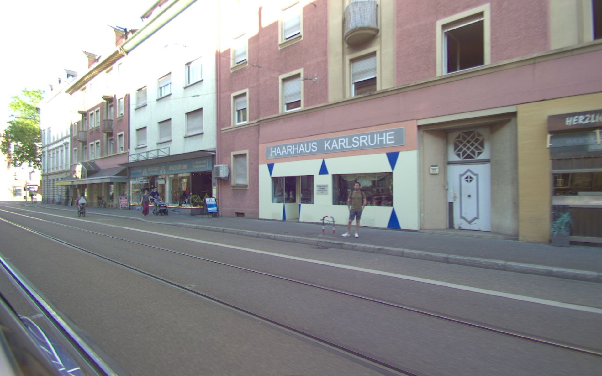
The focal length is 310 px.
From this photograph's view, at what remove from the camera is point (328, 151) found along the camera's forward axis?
12.9 m

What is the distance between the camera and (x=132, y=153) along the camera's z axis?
86.3ft

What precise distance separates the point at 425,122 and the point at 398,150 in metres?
1.23

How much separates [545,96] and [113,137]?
106ft

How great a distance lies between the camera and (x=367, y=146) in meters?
11.8

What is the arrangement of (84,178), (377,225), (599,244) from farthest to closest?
(84,178)
(377,225)
(599,244)

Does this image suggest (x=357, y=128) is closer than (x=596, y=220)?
No

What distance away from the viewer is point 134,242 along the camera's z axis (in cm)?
977

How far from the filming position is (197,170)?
64.3 feet

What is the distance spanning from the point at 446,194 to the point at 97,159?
112 ft

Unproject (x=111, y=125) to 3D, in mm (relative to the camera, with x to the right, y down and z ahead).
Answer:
(-17616, -5733, 29870)

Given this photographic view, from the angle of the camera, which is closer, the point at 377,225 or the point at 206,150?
the point at 377,225

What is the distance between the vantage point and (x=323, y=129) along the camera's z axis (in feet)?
43.0

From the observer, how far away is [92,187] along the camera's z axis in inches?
1351

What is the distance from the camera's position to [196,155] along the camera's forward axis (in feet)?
60.3

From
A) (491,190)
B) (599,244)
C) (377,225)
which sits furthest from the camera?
(377,225)

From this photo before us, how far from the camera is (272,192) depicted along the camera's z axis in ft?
49.4

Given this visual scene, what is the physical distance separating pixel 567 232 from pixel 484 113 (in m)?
3.71

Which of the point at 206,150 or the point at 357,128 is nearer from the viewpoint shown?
the point at 357,128

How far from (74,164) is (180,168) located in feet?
84.0

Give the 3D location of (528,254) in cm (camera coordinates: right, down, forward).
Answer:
(524, 148, 705)

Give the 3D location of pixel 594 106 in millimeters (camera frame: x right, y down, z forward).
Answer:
(7342, -1937, 7690)

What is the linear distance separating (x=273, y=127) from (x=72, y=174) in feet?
115
